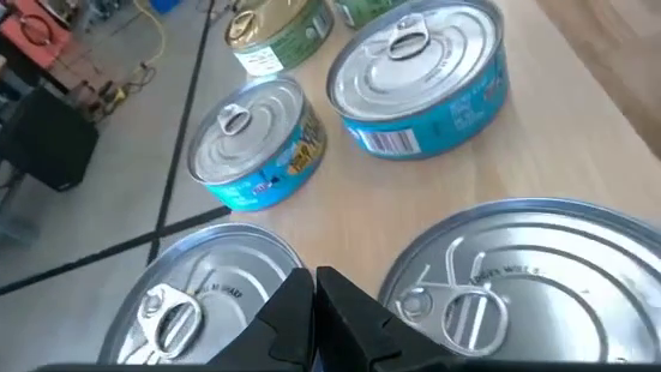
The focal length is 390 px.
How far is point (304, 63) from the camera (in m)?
0.295
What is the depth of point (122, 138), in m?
2.997
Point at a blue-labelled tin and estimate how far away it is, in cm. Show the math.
Location: (257, 149)
Opposite edges: (199, 181), (314, 114)
Span in the image = √((314 − 199)² + (181 − 114)²) = 133 px
Real span ≈ 7.7 cm
Distance from the camera = focal length × real span ÷ span in the image = 390 × 7.7 ÷ 133 = 22.6 cm
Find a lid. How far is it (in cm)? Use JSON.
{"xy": [422, 49], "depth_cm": 18.3}
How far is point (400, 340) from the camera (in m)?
0.066
